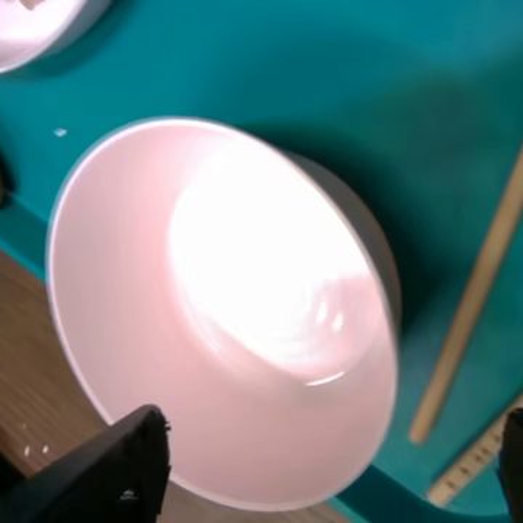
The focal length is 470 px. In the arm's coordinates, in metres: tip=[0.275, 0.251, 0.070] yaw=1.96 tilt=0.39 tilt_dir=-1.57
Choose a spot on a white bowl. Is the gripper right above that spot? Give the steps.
White bowl: at (22, 34)
Where the gripper would land: (408, 307)
Gap right in the image ≈ -0.161 m
Gap up in the image ≈ 0.093 m
Image right, in the arm's axes = (cos(yaw), sin(yaw)) = (cos(1.96), sin(1.96)) = (-0.379, 0.925)
Image up, in the arm's axes = (-sin(yaw), cos(yaw)) = (-0.925, -0.379)
Move = gap right * image right + gap up * image up = -0.161 * (-0.379, 0.925) + 0.093 * (-0.925, -0.379) = (-0.025, -0.184) m
New position = tip + move = (0.275, 0.251) + (-0.025, -0.184) = (0.250, 0.067) m
Length of the move = sqrt((-0.025)^2 + (-0.184)^2) = 0.186 m
Lined up (within 0.02 m)? 0.186 >= 0.02, so no
